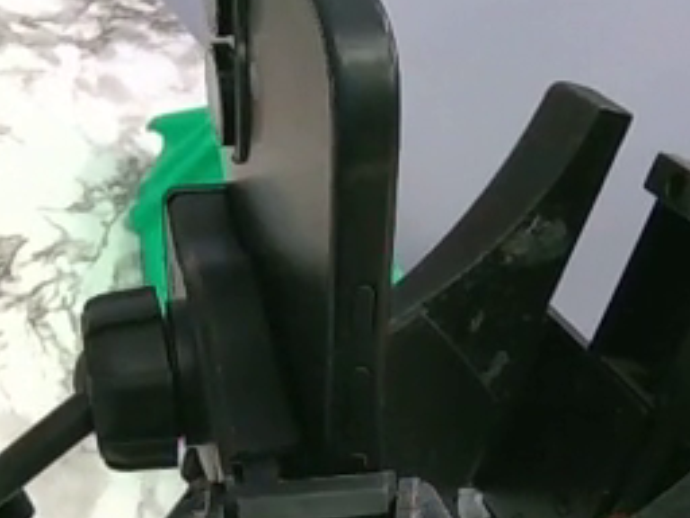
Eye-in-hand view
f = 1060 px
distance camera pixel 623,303 Looks like 0.242 m.
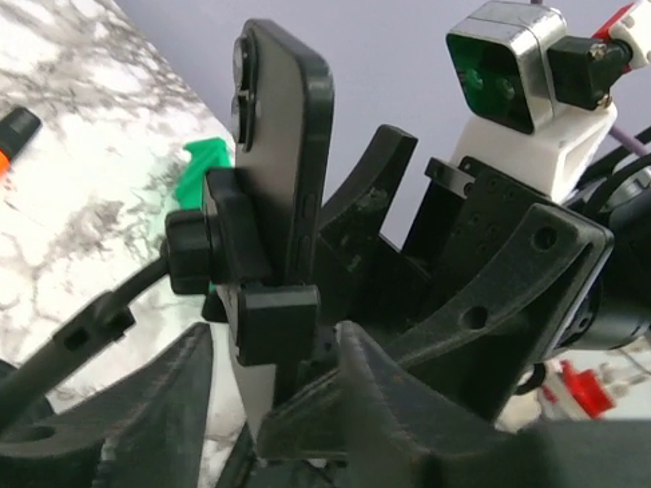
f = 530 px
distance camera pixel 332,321 Looks like 0.261 m.
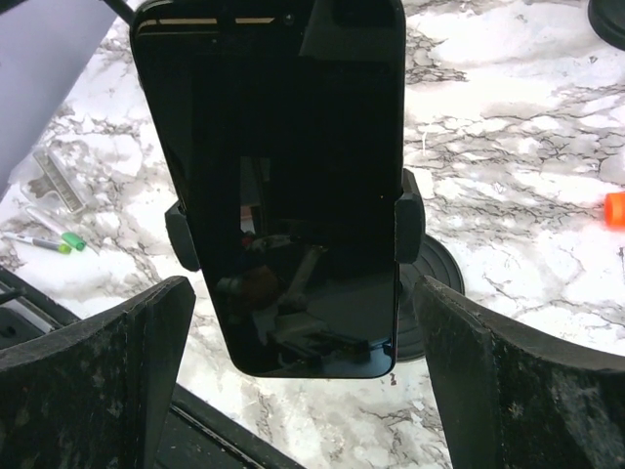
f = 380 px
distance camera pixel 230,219 Looks like 0.126 m.
